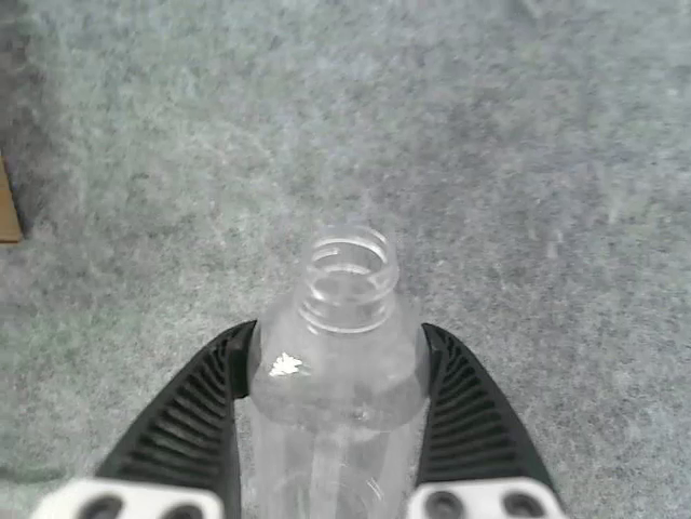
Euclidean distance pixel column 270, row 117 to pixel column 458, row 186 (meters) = 0.088
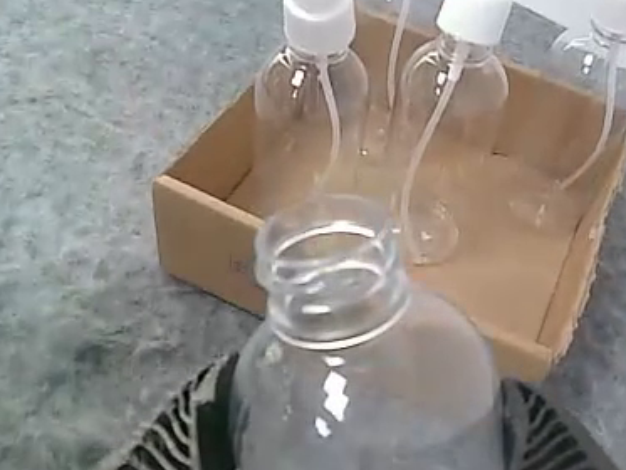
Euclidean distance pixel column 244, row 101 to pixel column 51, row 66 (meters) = 0.154
